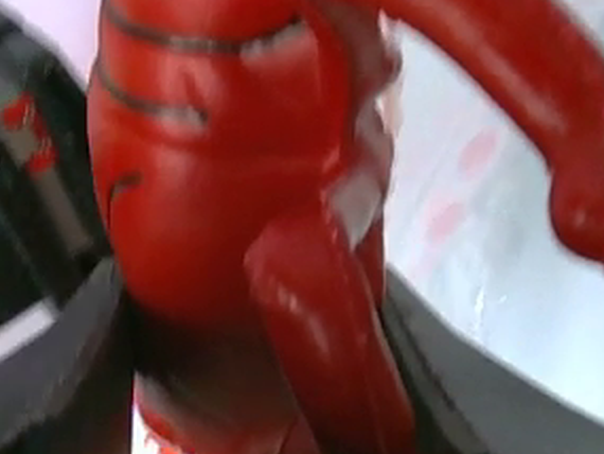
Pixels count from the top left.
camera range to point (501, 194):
534 mm
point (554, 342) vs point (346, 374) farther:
point (554, 342)
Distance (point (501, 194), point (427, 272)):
71 mm
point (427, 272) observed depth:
556 mm
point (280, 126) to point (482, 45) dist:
29 mm
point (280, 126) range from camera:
108 mm
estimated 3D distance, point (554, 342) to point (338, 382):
420 mm
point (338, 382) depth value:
101 mm
